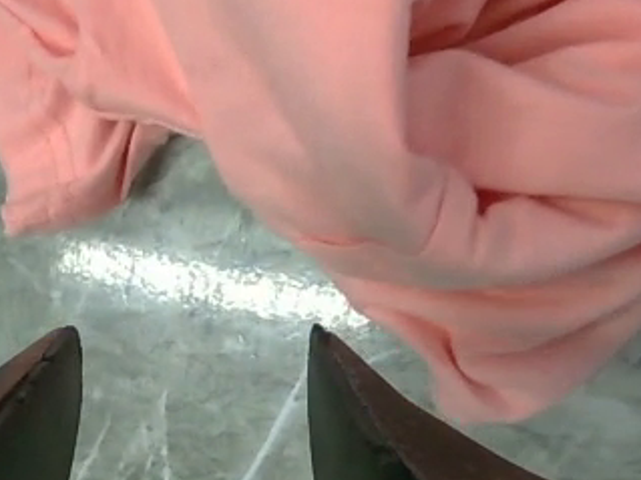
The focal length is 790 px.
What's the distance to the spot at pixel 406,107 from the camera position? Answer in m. 0.158 metres
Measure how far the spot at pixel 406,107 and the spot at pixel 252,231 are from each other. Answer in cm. 9.5 centimetres
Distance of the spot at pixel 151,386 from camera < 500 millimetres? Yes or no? Yes
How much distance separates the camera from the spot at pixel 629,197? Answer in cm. 15.8 centimetres
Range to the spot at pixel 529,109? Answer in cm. 16.1 centimetres
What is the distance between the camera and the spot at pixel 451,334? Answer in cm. 21.0 centimetres
